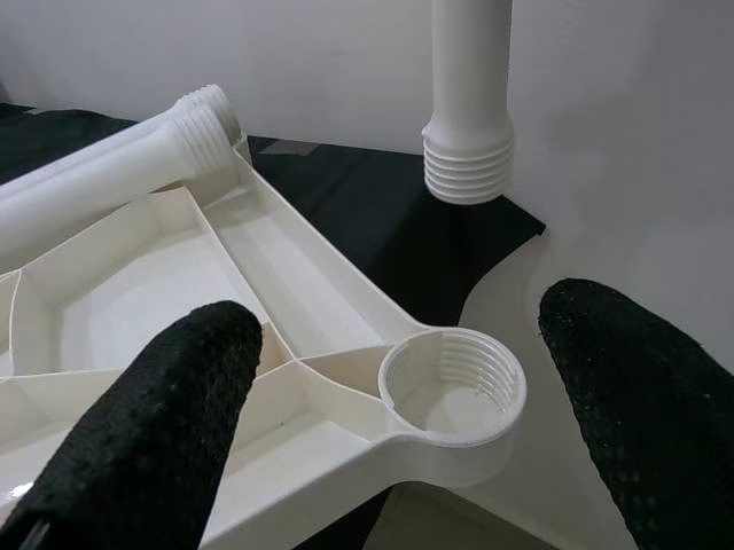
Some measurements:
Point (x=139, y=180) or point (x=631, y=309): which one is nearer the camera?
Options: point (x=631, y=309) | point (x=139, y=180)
point (x=631, y=309)

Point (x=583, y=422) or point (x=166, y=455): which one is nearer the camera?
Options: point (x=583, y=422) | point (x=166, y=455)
point (x=166, y=455)

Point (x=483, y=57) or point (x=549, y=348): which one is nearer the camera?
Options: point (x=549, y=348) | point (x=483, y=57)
point (x=549, y=348)

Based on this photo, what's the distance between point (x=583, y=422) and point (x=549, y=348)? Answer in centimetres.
1.7 cm

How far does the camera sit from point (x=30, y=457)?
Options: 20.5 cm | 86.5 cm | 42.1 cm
20.5 cm

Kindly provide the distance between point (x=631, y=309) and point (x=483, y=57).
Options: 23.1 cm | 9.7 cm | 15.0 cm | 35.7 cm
23.1 cm

